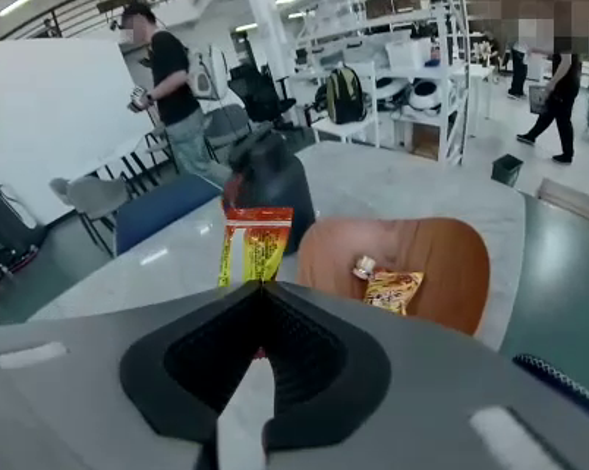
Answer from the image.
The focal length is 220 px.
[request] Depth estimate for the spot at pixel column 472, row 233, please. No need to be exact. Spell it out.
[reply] Two hundred fifty-one millimetres.
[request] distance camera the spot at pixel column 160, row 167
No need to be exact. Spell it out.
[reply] Two thousand seven hundred eighty-eight millimetres.
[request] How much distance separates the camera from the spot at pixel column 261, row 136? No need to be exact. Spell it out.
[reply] Three hundred eleven millimetres.
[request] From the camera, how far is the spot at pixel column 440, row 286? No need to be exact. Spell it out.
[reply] Two hundred eighty-one millimetres.
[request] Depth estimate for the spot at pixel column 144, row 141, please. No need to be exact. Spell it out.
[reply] Two thousand three hundred ninety-one millimetres.
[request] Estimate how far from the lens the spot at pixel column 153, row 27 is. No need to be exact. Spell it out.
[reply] Eight hundred one millimetres.
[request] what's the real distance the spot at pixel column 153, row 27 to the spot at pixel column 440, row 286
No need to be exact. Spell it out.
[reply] One thousand seven hundred sixty-three millimetres.
